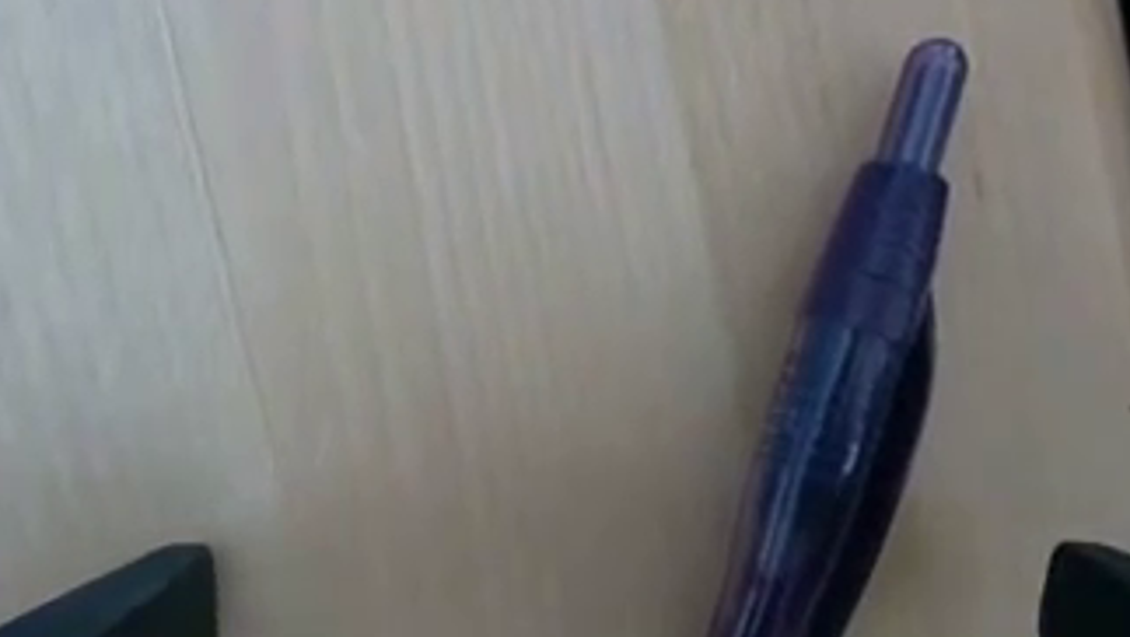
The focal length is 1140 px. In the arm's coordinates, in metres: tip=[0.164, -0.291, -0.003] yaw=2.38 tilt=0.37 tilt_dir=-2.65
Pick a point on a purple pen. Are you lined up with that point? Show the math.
Purple pen: pixel (806, 516)
Where the gripper would land: (617, 599)
Offset right in the image ~ 0.016 m
Offset up in the image ~ 0.008 m
Image right, in the arm's axes = (cos(yaw), sin(yaw)) = (cos(2.38), sin(2.38)) = (-0.724, 0.690)
Image up, in the arm's axes = (-sin(yaw), cos(yaw)) = (-0.690, -0.724)
Move = offset right * image right + offset up * image up = 0.016 * (-0.724, 0.690) + 0.008 * (-0.690, -0.724) = (-0.017, 0.005) m
Goal = tip + move = (0.164, -0.291) + (-0.017, 0.005) = (0.147, -0.286) m
Length of the move = sqrt((-0.017)**2 + 0.005**2) = 0.018 m
Lined up (within 0.02 m)? 0.018 < 0.02, so yes
